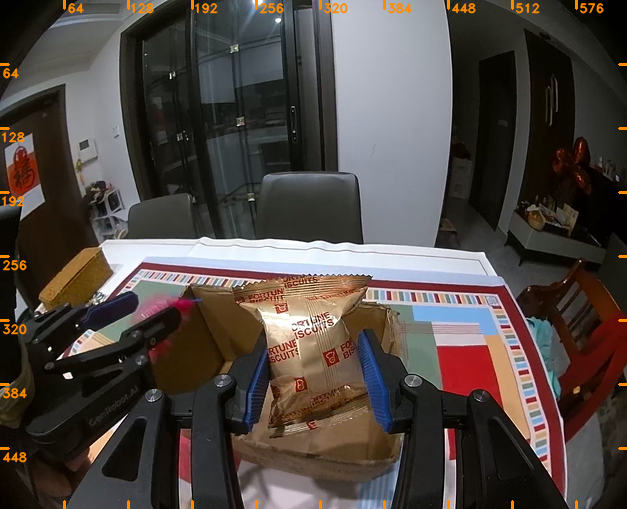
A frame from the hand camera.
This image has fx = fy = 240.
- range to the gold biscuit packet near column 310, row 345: 9.2 cm
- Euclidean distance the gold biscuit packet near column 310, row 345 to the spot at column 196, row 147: 167.1 cm
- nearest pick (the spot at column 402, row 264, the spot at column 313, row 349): the spot at column 313, row 349
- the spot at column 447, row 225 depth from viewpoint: 170.5 cm
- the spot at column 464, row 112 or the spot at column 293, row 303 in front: the spot at column 293, row 303
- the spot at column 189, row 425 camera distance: 5.8 cm
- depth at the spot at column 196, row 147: 130.1 cm
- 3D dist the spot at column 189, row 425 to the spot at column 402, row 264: 52.0 cm
